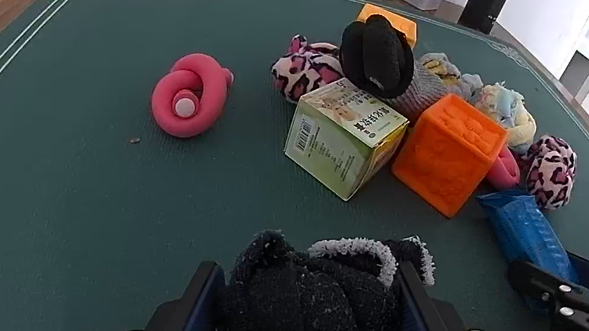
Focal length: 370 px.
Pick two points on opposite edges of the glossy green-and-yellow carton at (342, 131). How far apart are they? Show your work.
True size ≈ 5.8 cm
Edge pixels: (310, 174), (370, 96)
Size in the image = √((370 - 310)² + (174 - 96)²) = 98 px
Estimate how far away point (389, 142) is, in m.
0.200
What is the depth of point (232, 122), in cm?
23.8
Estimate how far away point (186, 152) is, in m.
0.209
